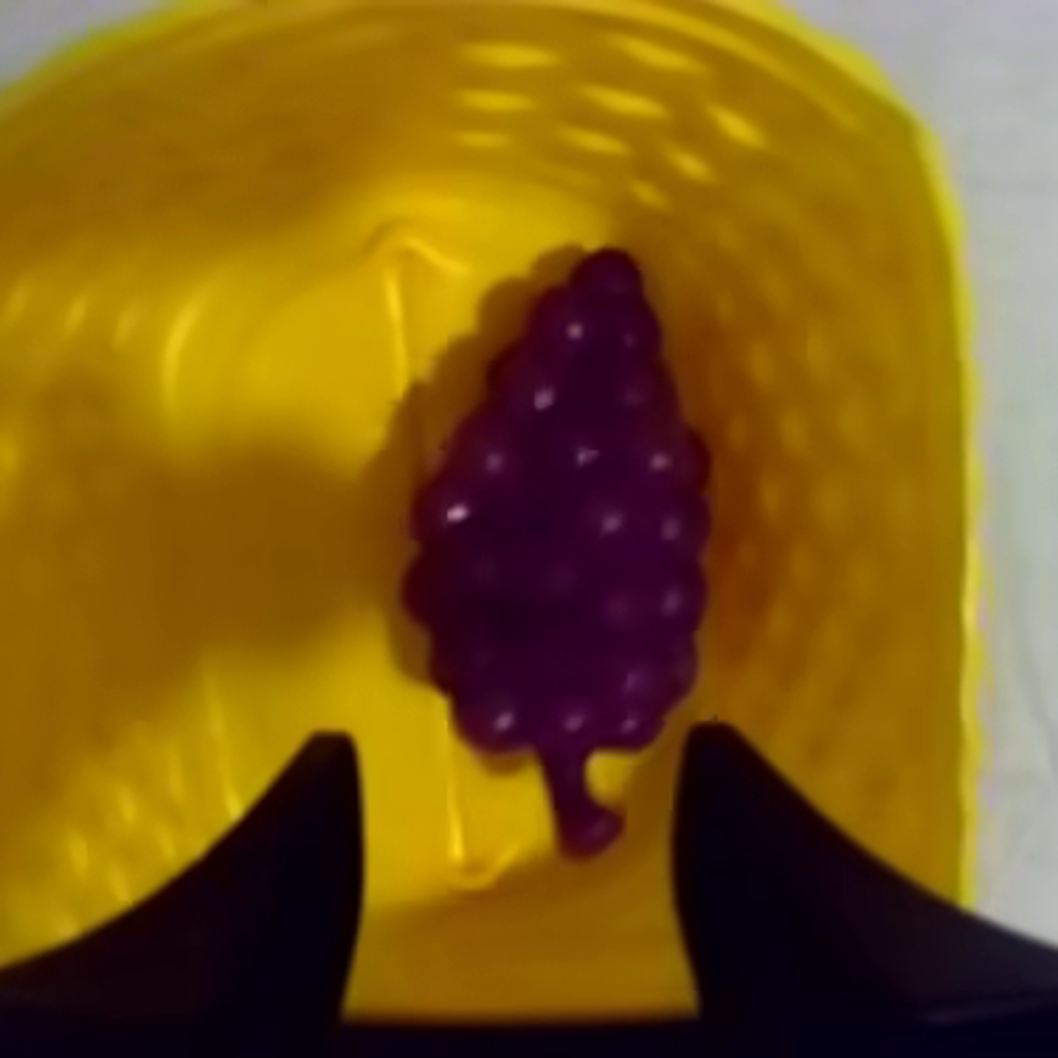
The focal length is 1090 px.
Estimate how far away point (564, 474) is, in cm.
24.0
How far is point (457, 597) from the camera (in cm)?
25.2
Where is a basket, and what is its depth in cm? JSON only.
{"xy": [83, 451], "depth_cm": 24.7}
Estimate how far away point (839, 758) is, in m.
0.213
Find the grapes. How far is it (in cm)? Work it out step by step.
Pixel: (569, 519)
Endpoints: (536, 756), (592, 253)
Size in pixels = √((592 − 536)² + (756 − 253)²) = 506 px
True size ≈ 12.1 cm
Depth = focal length × true size ÷ size in pixels = 1090 × 12.1 ÷ 506 = 26.1 cm
